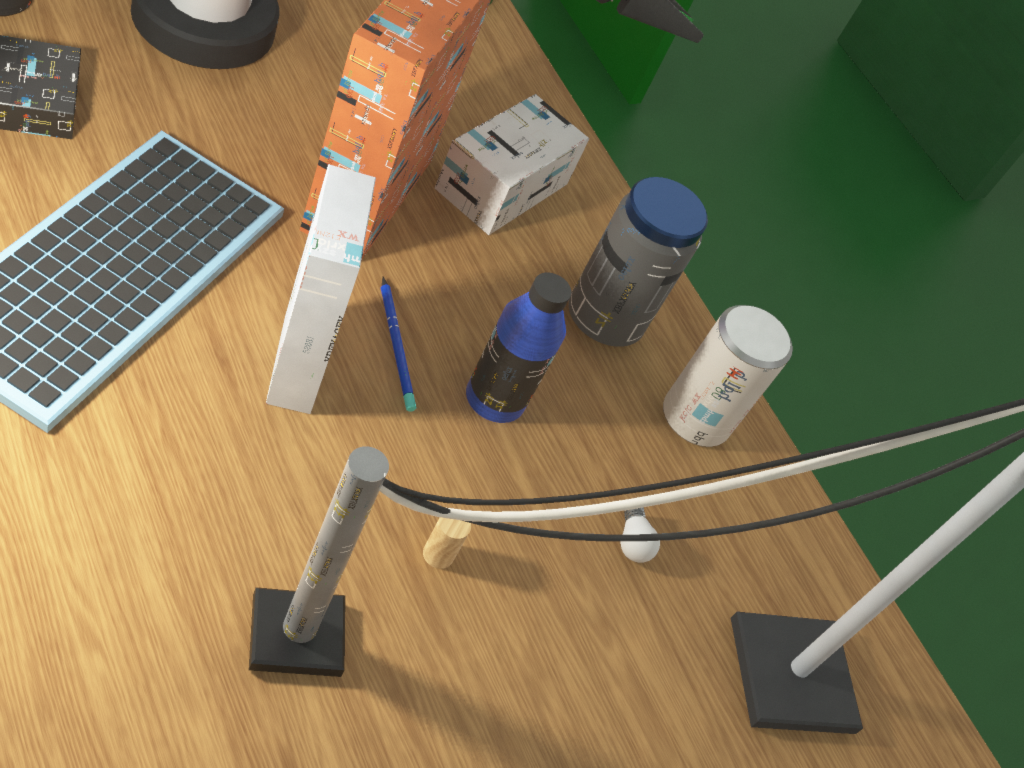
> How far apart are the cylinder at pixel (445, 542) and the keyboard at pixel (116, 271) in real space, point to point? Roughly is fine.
~34cm
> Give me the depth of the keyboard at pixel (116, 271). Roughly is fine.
Looks like 101cm.
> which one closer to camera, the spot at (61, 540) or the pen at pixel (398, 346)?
The spot at (61, 540) is closer.
